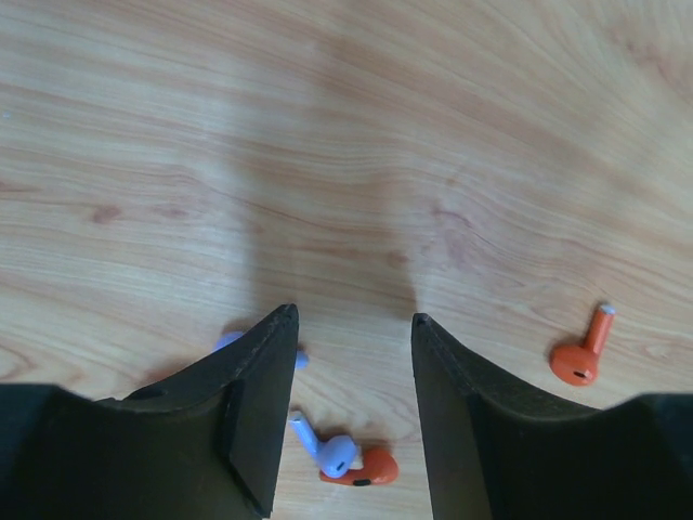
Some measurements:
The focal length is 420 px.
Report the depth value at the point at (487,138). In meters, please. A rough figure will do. 0.13 meters.
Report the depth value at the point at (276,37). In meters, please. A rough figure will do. 0.12 meters.
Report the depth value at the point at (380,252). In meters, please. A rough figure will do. 0.14 meters.
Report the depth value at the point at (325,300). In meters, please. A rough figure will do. 0.15 meters.
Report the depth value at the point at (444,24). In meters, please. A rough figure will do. 0.12 meters.
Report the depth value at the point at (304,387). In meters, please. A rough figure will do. 0.16 meters.
